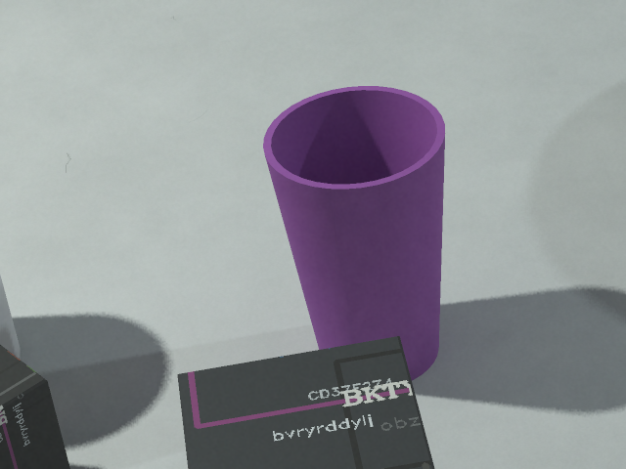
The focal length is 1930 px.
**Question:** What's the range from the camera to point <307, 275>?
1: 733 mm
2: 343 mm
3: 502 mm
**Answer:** 1

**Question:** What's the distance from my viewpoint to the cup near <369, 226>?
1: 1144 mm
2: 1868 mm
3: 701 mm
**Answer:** 3

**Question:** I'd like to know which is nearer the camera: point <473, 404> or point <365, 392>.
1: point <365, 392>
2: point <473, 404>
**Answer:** 1

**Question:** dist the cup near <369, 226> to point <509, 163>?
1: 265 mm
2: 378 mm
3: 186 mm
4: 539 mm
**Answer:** 3

